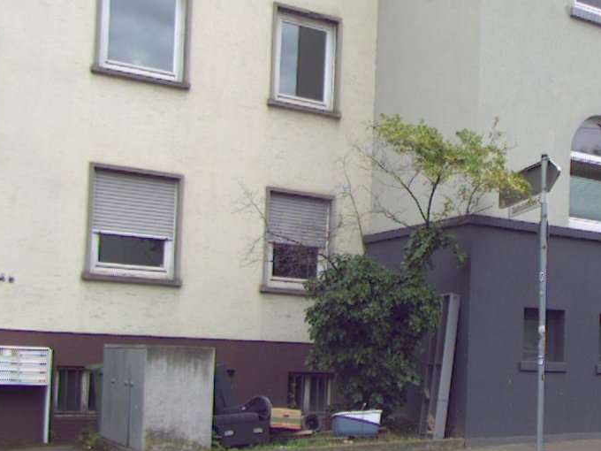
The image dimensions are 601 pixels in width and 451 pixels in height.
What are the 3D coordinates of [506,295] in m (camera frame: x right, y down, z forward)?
(2.98, 0.96, 12.31)

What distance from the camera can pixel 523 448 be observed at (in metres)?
11.0

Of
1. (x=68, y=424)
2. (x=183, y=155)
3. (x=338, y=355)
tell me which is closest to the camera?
(x=338, y=355)

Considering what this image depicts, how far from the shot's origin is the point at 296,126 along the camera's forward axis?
1462cm

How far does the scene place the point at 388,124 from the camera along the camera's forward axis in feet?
34.2

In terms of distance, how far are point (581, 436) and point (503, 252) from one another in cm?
291

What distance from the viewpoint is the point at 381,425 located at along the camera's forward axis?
39.8 feet

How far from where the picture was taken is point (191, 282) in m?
13.6

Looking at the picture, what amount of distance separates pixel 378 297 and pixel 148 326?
3.82 m

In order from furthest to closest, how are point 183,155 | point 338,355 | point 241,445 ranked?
point 183,155
point 338,355
point 241,445

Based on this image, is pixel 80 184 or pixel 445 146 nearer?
pixel 445 146

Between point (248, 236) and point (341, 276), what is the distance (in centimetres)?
301

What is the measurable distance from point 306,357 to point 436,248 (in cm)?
257

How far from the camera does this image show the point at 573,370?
12793mm

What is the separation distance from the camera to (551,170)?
10.5 metres

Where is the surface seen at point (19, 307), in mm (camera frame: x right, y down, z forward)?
(-3885, 1114, 12490)

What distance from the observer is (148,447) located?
32.9ft

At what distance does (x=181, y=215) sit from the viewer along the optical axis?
536 inches

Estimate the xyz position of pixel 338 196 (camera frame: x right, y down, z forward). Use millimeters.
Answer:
(667, -461, 14855)

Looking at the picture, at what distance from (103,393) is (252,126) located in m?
4.93

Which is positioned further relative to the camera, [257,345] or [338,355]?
[257,345]

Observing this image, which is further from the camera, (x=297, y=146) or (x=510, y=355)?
(x=297, y=146)

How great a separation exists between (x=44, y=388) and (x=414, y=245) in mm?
5510
